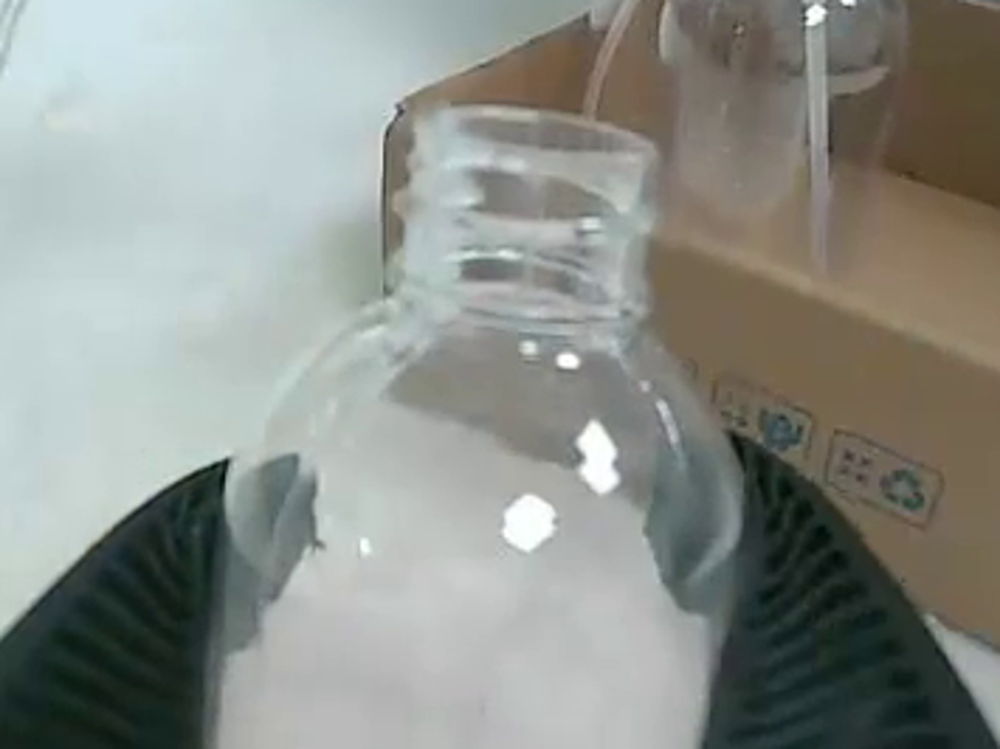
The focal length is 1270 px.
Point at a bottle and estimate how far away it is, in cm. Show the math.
Pixel: (485, 499)
Edge pixels: (227, 514), (736, 551)
Apparent span = sqrt((736 - 227)**2 + (551 - 514)**2) = 510 px
True span ~ 4.6 cm
Distance = focal length * true span / apparent span = 1270 * 4.6 / 510 = 11.5 cm
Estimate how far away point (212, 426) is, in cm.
25.2
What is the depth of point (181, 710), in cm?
9.1
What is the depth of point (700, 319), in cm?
21.1
